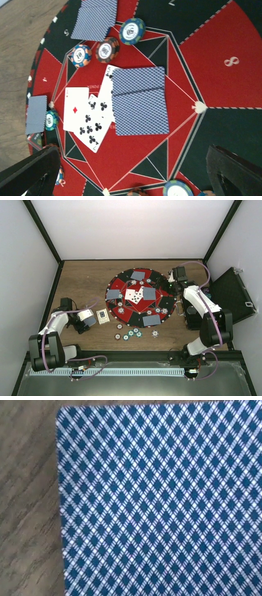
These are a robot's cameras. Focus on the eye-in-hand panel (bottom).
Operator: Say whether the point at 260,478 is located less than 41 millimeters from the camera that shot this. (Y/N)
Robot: N
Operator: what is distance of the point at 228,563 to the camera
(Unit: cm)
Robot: About 10 centimeters
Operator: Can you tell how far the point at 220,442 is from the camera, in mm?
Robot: About 97 millimeters
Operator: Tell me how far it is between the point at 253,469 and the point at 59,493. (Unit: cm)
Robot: About 7 centimeters
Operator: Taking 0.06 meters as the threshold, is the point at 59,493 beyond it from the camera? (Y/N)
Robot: Y
